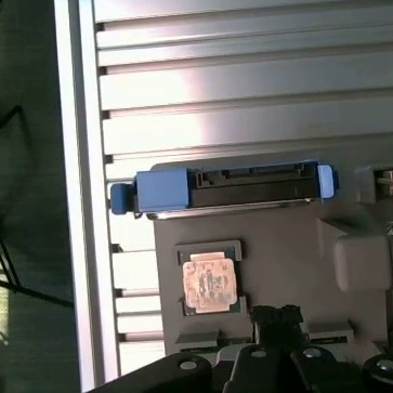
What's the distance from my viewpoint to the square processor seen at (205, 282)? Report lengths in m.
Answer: 0.36 meters
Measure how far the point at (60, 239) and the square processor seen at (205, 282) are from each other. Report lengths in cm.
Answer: 99 centimeters
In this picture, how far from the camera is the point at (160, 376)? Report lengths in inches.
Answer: 4 inches
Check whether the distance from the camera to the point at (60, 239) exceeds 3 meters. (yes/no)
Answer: no
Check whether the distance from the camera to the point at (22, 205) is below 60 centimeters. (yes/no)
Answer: no
